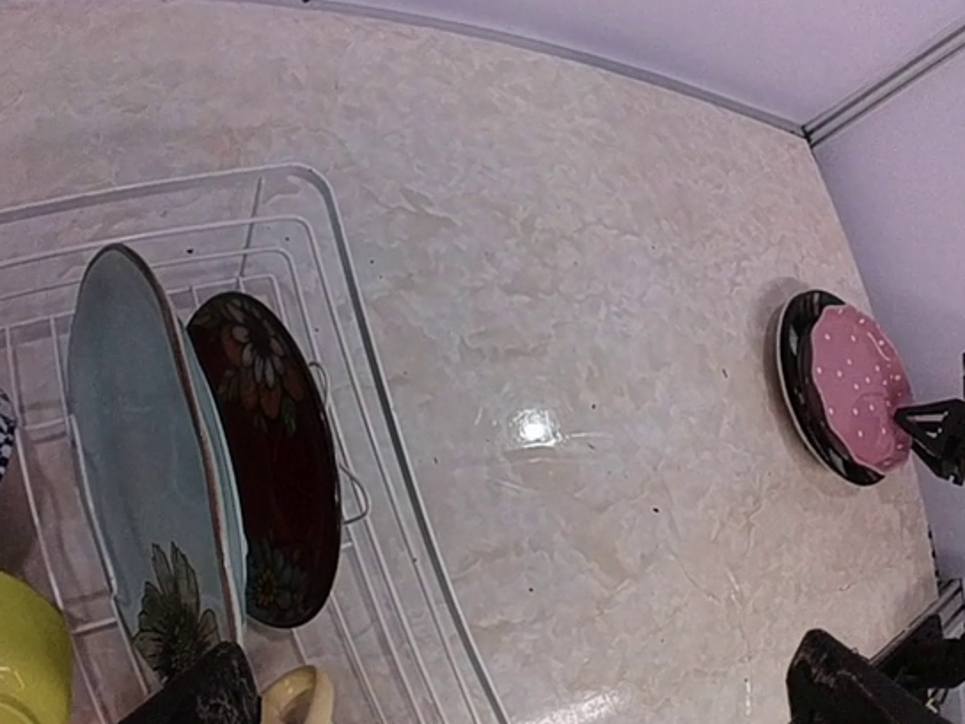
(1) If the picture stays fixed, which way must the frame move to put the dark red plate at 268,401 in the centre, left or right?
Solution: left
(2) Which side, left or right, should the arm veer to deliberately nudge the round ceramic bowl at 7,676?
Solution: left
